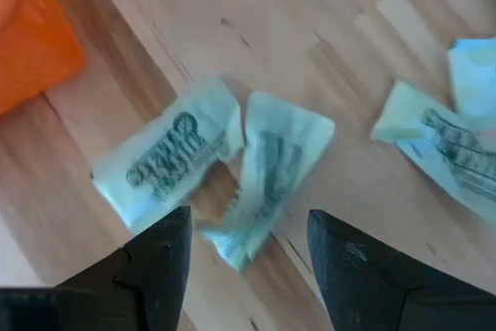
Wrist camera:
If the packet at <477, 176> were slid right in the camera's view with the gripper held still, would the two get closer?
no
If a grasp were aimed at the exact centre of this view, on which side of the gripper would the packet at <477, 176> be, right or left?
right
